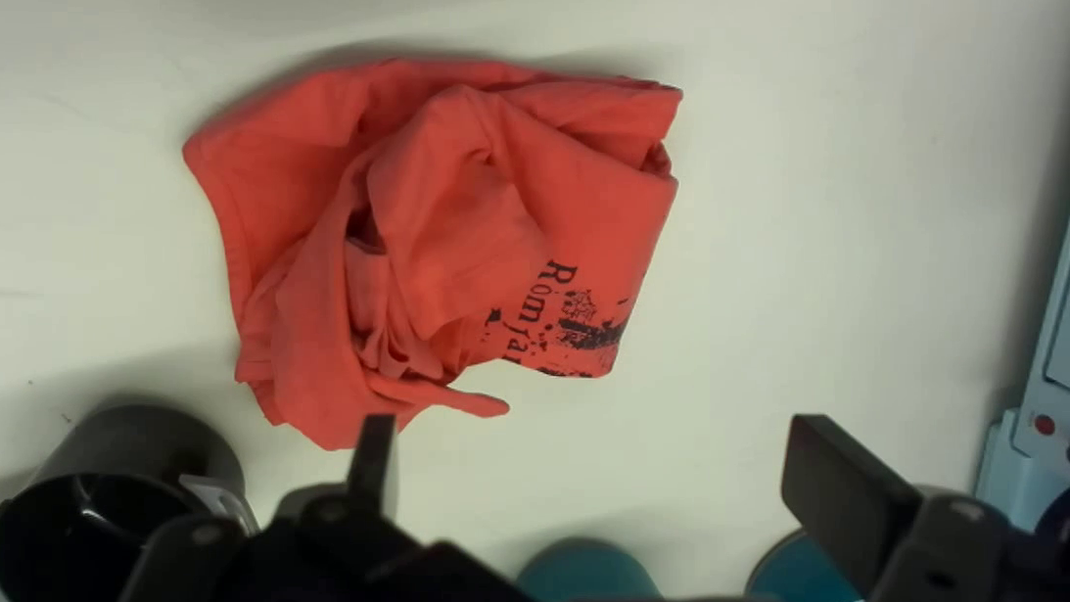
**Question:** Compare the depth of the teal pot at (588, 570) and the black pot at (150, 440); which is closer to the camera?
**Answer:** black pot

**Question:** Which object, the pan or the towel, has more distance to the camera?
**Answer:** pan

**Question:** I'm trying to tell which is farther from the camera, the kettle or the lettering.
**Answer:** kettle

